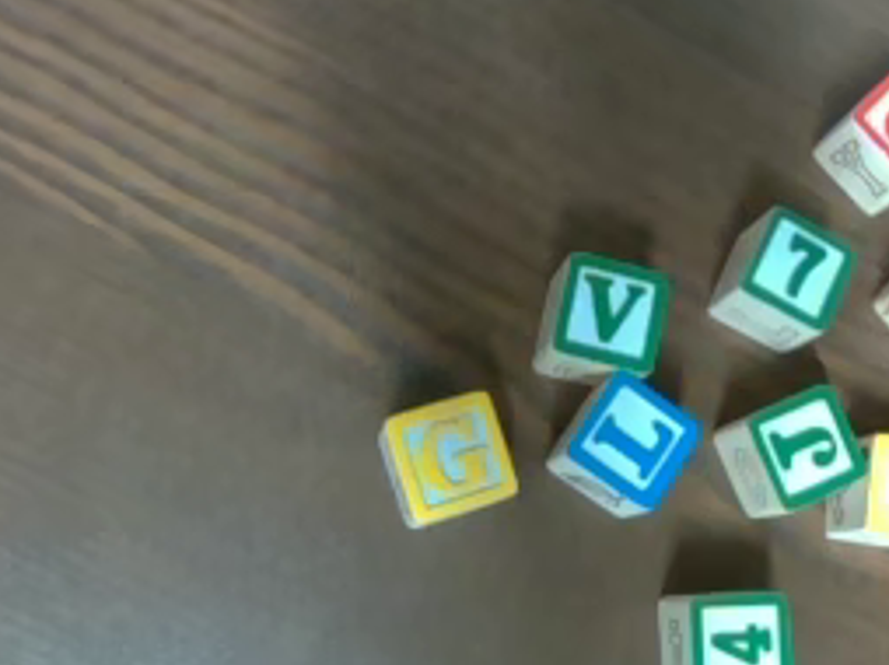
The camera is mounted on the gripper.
To push the yellow cube located at column 449, row 470 closer to the blue-lettered cube located at column 621, row 456, which way in the camera image should the gripper shove it, right or left?
Right
If I tell you to grab whichever is farther right in the image, which do you take, the blue-lettered cube located at column 621, row 456 or the yellow cube located at column 449, row 470?
The blue-lettered cube
